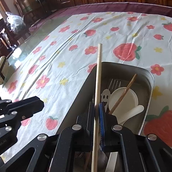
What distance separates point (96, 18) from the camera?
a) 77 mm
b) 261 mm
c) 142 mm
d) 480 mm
d

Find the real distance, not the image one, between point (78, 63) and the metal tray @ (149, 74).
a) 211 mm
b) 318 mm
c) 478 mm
a

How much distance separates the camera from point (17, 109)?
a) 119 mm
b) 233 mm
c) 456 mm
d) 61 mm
a

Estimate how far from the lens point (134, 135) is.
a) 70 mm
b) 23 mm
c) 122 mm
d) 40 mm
a

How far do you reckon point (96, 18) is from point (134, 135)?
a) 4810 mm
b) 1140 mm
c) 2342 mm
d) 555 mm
d

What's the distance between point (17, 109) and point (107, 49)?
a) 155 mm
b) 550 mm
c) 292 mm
c

